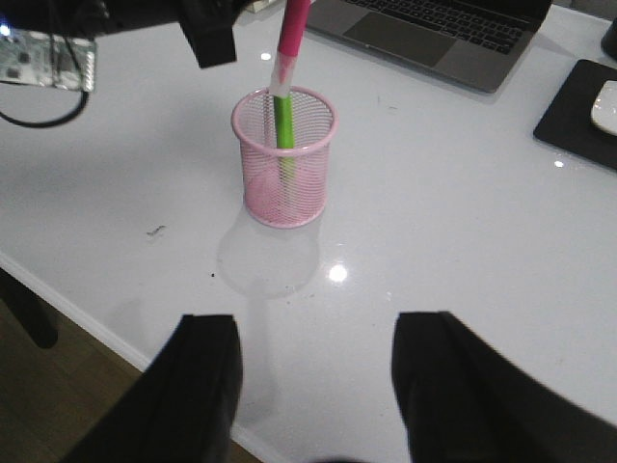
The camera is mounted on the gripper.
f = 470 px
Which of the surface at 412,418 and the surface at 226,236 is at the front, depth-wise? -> the surface at 412,418
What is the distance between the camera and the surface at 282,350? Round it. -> 37 cm
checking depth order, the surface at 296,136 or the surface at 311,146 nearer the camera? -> the surface at 311,146
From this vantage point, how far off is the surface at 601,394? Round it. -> 36 cm
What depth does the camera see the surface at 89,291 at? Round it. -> 40 cm
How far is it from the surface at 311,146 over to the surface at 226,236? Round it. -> 13 cm
